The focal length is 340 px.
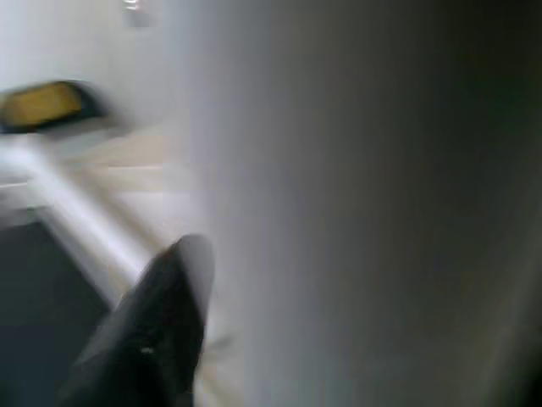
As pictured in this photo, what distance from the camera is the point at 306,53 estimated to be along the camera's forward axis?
0.282 ft

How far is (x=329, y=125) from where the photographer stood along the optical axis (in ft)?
0.302

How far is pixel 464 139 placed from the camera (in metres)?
0.119

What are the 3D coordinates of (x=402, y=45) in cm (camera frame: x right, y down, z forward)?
(3.1, -3.6, 7.9)

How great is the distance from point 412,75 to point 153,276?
3.15 inches

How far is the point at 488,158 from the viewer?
4.52 inches

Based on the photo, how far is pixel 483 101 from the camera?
81 mm

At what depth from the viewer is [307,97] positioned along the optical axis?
89mm

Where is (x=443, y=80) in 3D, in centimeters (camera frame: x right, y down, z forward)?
(3.8, -2.6, 7.4)

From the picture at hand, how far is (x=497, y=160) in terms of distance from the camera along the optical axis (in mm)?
113

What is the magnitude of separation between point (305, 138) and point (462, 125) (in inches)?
1.83

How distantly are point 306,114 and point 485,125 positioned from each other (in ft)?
0.147

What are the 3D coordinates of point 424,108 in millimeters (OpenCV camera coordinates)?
(43, -25, 95)

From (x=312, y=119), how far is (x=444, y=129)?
5.5 cm

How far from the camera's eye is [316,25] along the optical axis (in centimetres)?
8.4

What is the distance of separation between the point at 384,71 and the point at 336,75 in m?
0.011

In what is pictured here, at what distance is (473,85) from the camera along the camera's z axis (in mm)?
80

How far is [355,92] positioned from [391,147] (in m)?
0.036
